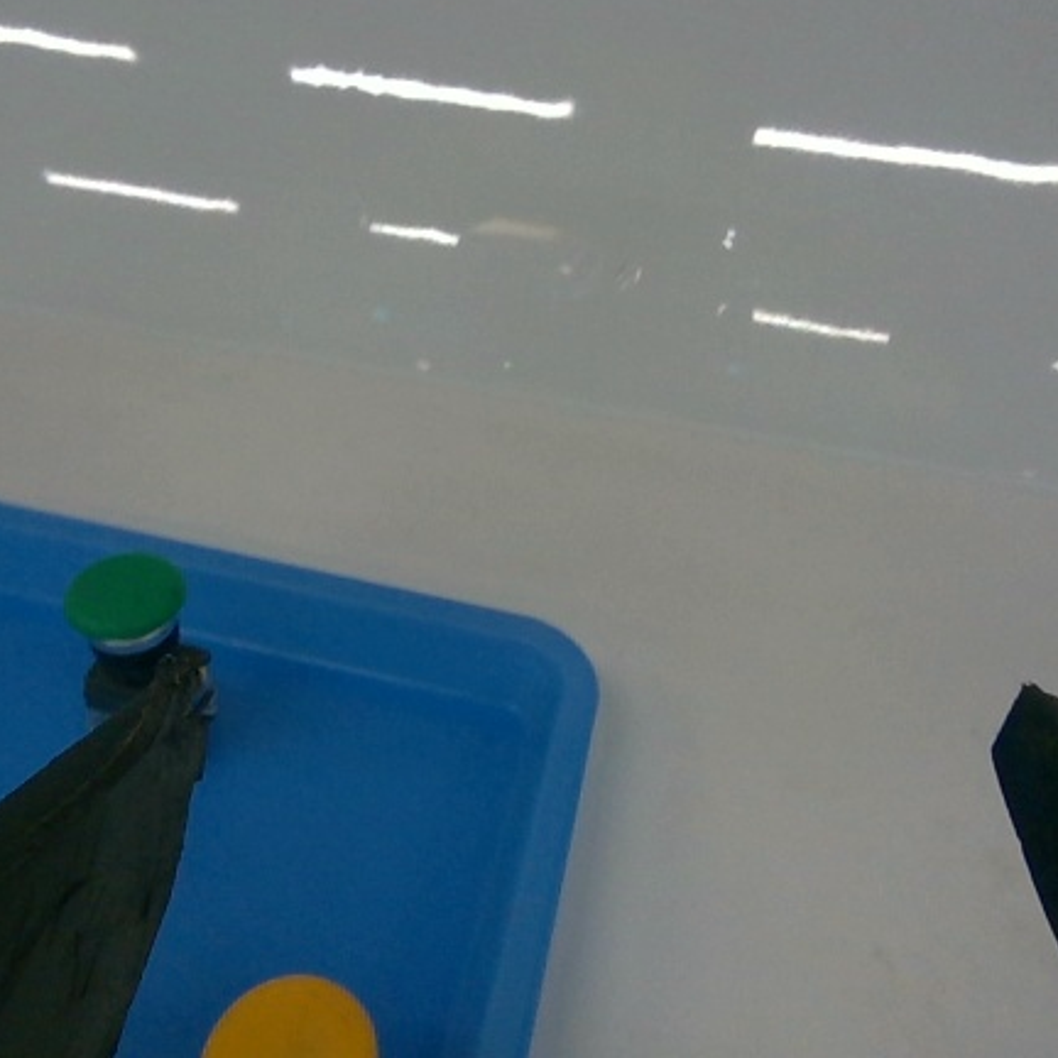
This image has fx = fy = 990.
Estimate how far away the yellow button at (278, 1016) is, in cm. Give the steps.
Real size ≈ 3.3 cm
Endpoints: (224, 1016), (368, 1016)
Size in pixels = 368 − 224 = 144 px
Depth = focal length × real size ÷ size in pixels = 990 × 3.3 ÷ 144 = 22.7 cm
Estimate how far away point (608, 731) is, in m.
0.393
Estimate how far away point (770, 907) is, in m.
0.341
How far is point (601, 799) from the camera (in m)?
0.368
